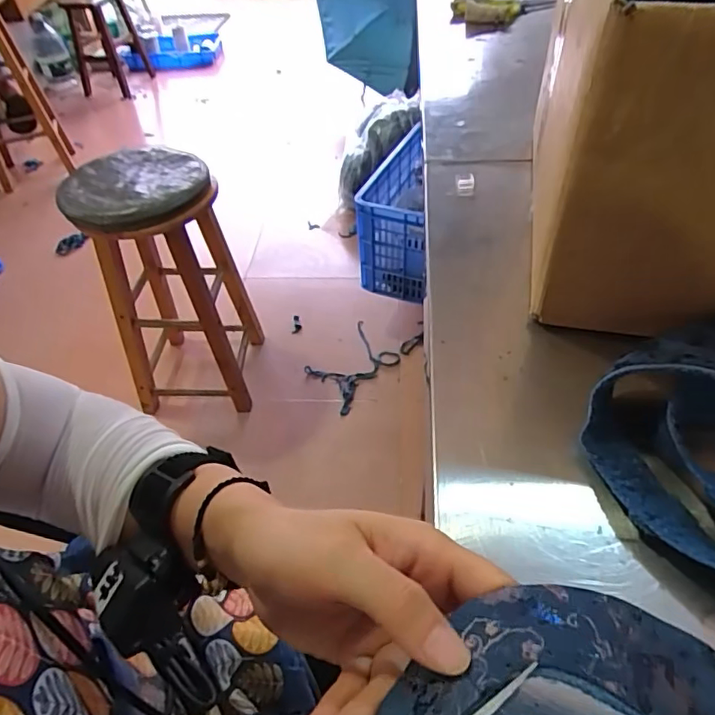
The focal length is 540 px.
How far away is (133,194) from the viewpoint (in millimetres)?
1032

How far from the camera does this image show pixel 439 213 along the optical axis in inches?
20.58

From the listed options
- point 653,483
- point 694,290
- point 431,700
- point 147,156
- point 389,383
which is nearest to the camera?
point 431,700

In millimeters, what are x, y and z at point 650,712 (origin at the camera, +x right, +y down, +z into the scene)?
(89, 107, 162)

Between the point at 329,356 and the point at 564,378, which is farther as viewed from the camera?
the point at 329,356

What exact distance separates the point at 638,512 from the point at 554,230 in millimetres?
176

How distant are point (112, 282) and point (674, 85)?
117.1cm

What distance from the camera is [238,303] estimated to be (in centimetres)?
147.5

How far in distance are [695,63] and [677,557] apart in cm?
24.0

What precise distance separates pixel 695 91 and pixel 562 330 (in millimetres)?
169

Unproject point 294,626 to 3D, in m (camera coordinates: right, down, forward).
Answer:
(-0.027, 0.116, 0.231)

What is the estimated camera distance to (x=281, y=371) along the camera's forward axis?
1534 mm

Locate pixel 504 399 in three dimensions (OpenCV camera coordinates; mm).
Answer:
(97, 28, 352)

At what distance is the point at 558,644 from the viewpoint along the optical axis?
0.576ft

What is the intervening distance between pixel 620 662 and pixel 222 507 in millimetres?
172

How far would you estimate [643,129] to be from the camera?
0.282 meters

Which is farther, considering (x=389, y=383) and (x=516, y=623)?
(x=389, y=383)

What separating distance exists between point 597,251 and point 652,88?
10.3cm

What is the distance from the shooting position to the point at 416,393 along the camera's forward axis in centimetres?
145.3

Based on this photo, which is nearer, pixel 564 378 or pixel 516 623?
pixel 516 623

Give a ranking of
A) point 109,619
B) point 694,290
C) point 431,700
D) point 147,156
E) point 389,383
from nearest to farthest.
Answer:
point 431,700
point 109,619
point 694,290
point 147,156
point 389,383

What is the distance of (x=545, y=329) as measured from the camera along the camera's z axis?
1.288ft

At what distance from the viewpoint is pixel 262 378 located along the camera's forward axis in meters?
1.514
